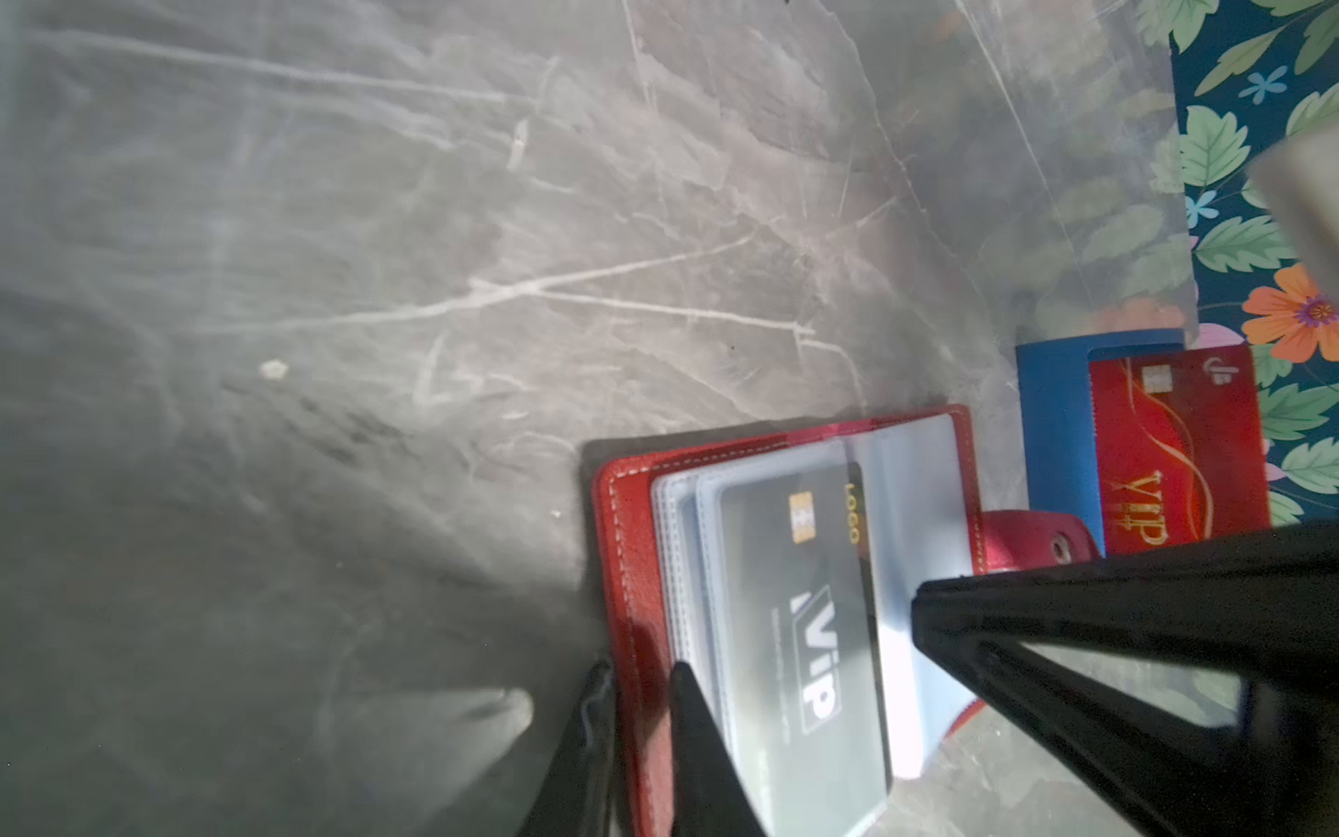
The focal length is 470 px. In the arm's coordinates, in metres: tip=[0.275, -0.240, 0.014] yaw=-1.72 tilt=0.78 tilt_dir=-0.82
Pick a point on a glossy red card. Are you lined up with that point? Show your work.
Glossy red card: at (1175, 449)
Where the gripper would land if lowered straight down: (654, 683)
Offset right in the picture ≈ 0.233 m
Offset up in the picture ≈ 0.048 m
Picture right, in the arm's axes = (cos(yaw), sin(yaw)) = (cos(-1.72), sin(-1.72)) = (-0.149, -0.989)
Picture up, in the arm's axes = (-sin(yaw), cos(yaw)) = (0.989, -0.149)
Move = offset right × picture right + offset up × picture up = 0.233 × (-0.149, -0.989) + 0.048 × (0.989, -0.149) = (0.013, -0.238) m
New position = tip + move = (0.275, -0.240) + (0.013, -0.238) = (0.288, -0.478) m
Distance to move = √(0.013² + (-0.238)²) = 0.238 m
Lined up (within 0.02 m)? 0.238 ≥ 0.02, so no
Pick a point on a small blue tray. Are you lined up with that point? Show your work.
Small blue tray: at (1051, 434)
Where the gripper would land if lowered straight down: (654, 683)
Offset right in the picture ≈ 0.206 m
Offset up in the picture ≈ 0.055 m
Picture right, in the arm's axes = (cos(yaw), sin(yaw)) = (cos(-1.72), sin(-1.72)) = (-0.149, -0.989)
Picture up, in the arm's axes = (-sin(yaw), cos(yaw)) = (0.989, -0.149)
Move = offset right × picture right + offset up × picture up = 0.206 × (-0.149, -0.989) + 0.055 × (0.989, -0.149) = (0.024, -0.212) m
New position = tip + move = (0.275, -0.240) + (0.024, -0.212) = (0.299, -0.452) m
Distance to move = √(0.024² + (-0.212)²) = 0.213 m
Lined up (within 0.02 m)? 0.213 ≥ 0.02, so no
